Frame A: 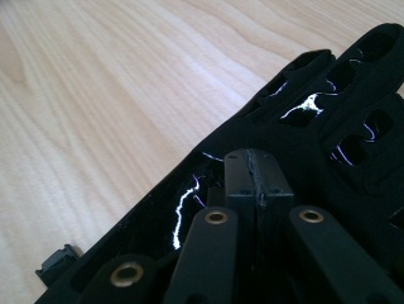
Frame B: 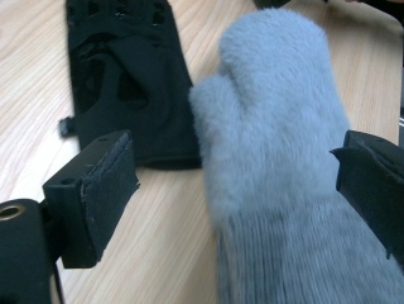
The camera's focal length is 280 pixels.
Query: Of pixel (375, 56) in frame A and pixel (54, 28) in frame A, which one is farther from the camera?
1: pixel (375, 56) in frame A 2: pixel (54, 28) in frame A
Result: 2
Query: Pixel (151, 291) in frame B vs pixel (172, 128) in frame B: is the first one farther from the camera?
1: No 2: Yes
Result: 1
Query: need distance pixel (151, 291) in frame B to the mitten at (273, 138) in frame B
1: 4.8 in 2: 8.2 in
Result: 1
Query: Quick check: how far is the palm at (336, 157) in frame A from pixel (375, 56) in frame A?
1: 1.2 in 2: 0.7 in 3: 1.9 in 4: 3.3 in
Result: 3
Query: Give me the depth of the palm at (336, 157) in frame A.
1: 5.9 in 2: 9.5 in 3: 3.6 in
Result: 3
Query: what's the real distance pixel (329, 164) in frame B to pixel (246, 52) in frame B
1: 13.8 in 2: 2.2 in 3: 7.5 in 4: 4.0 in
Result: 4
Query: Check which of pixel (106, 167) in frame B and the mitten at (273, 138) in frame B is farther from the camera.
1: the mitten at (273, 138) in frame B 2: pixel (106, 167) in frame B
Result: 1
